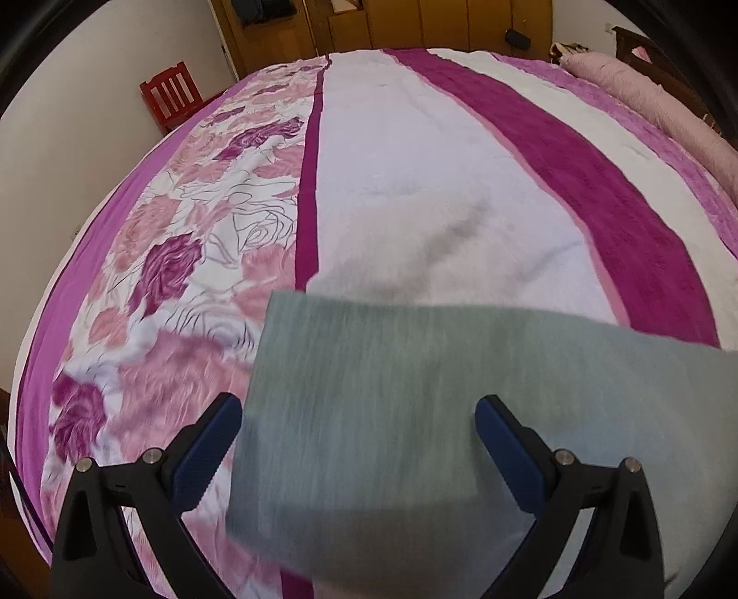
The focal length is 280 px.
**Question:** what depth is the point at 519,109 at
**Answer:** 28.9 centimeters

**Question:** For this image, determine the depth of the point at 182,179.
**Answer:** 27.6 centimeters

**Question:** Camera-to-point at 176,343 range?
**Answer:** 14.9 centimeters

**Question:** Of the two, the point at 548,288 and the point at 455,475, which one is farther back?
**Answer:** the point at 548,288

